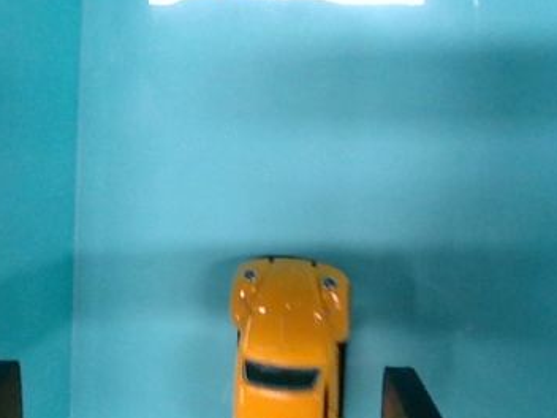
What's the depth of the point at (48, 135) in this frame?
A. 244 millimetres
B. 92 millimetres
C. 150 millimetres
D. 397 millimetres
A
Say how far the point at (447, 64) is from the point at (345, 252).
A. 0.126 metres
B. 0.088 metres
B
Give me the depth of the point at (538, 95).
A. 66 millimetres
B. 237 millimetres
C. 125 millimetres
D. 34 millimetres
B
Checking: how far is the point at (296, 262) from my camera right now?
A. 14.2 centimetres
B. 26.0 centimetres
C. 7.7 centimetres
B
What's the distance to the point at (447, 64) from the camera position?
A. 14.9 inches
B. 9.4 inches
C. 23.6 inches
B
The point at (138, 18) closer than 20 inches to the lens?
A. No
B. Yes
B
